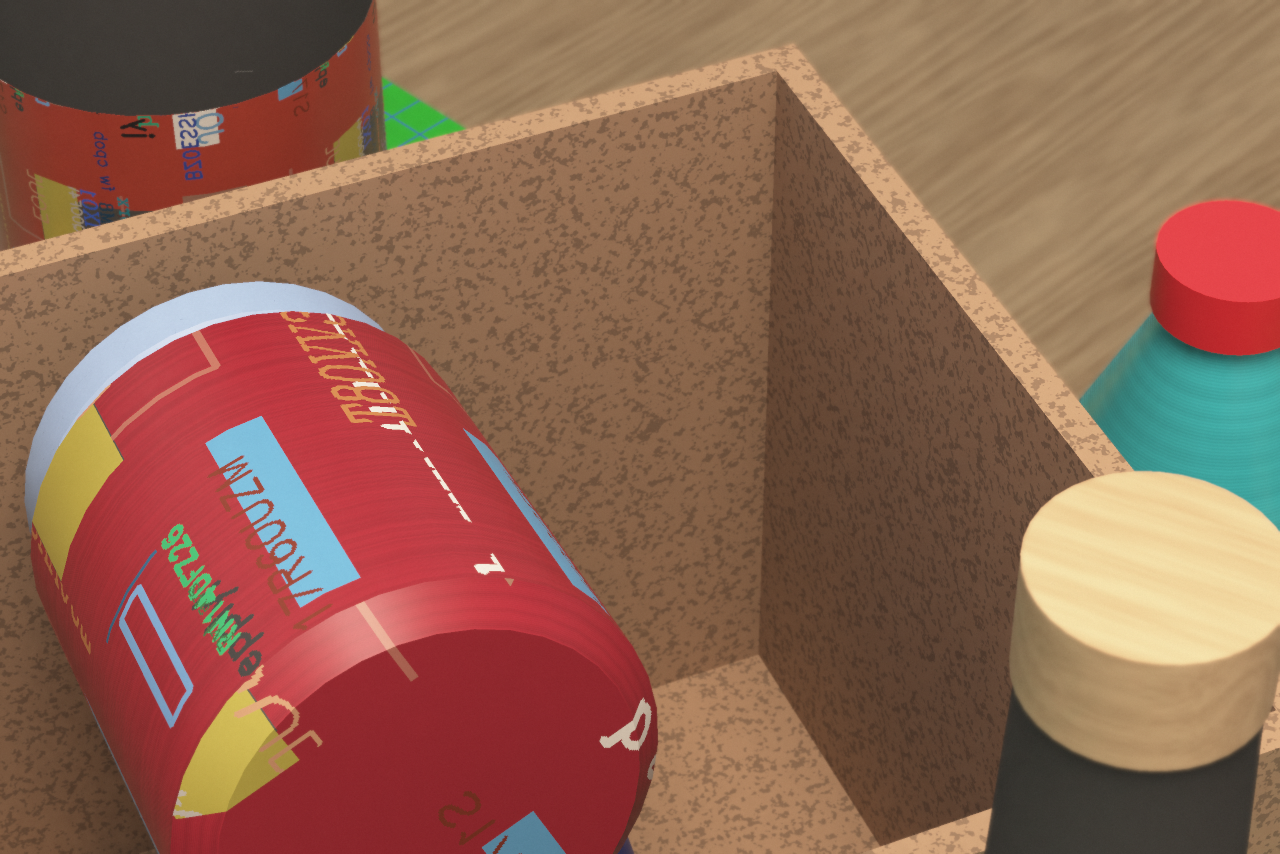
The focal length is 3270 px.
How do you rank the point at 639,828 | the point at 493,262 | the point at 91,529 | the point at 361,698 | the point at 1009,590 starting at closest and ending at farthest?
1. the point at 361,698
2. the point at 91,529
3. the point at 1009,590
4. the point at 493,262
5. the point at 639,828

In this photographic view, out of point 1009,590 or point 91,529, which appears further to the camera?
point 1009,590

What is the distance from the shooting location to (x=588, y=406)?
68.4 centimetres

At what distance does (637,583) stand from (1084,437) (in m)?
0.180

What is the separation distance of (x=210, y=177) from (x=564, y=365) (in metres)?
0.082

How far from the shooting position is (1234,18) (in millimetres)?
2037

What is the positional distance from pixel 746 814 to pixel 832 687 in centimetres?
3.5

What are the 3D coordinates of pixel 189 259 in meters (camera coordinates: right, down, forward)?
(-0.085, -0.031, 0.616)

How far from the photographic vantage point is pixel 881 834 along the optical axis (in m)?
0.713

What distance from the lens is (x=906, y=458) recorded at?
0.639 metres

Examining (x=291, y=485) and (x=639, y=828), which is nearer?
(x=291, y=485)

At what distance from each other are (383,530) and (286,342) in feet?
0.205

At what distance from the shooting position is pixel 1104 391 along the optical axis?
638 mm

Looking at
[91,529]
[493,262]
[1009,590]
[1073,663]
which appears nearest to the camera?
[1073,663]

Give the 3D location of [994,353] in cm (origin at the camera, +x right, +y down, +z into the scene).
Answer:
(6.3, -1.3, 58.5)

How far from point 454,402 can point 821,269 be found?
96 millimetres

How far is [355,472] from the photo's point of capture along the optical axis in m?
0.545

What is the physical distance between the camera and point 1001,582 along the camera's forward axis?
0.611 metres

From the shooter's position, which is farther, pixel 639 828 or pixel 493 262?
pixel 639 828

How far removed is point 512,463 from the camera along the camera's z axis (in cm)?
68.6

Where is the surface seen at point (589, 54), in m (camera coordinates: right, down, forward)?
(-0.031, -0.229, 2.011)

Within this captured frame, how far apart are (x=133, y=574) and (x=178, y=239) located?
0.086 metres

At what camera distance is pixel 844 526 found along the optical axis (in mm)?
682
